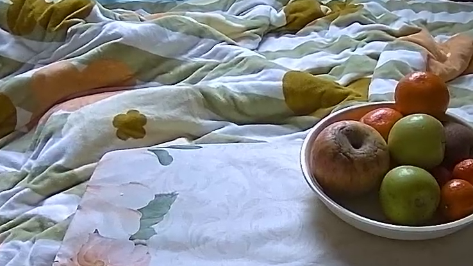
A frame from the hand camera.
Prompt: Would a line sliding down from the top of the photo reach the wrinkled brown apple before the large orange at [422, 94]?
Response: no

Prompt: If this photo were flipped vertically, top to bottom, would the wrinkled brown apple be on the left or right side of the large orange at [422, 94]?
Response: left

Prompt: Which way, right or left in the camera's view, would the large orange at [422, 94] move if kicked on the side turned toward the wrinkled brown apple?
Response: right

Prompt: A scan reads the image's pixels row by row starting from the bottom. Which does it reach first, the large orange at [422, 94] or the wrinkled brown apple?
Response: the wrinkled brown apple

